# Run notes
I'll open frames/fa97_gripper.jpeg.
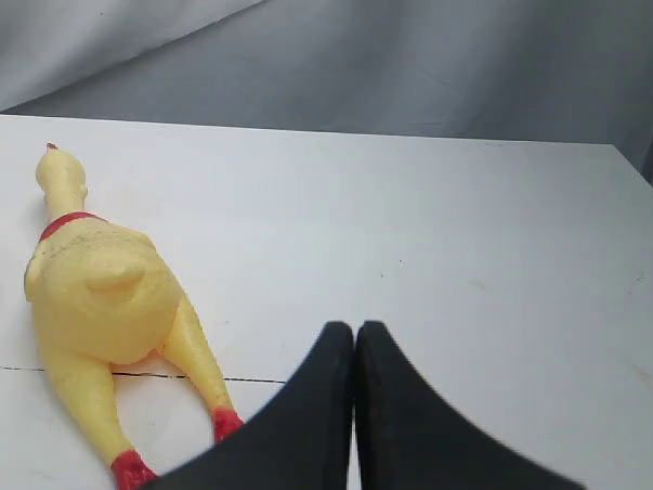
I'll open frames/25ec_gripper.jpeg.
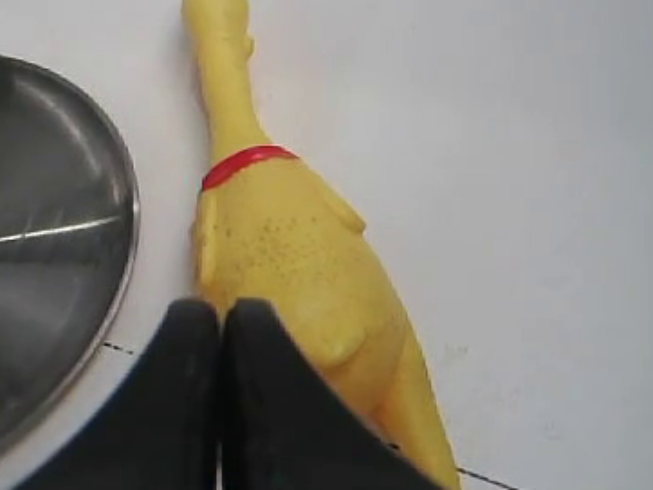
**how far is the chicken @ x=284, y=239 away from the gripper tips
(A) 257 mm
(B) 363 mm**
(A) 257 mm

